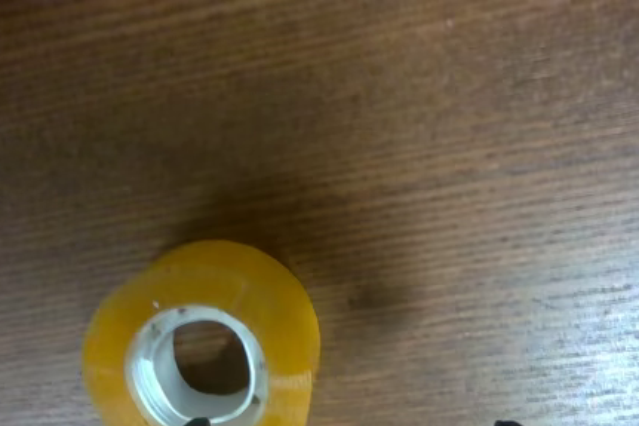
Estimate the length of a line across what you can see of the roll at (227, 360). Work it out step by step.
Physical size: about 5.2 cm
Endpoints: (90, 323), (311, 384)
Size in the image = sqrt((311 - 90)^2 + (384 - 323)^2) = 229 px
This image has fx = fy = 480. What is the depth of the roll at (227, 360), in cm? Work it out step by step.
Depth = focal length * physical size / size in the image = 480 * 5.2 / 229 = 10.9 cm
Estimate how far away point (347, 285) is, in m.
0.120
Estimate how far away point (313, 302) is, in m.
0.122
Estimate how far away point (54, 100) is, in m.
0.110
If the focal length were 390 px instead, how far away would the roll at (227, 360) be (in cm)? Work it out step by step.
Depth = focal length * physical size / size in the image = 390 * 5.2 / 229 = 8.9 cm
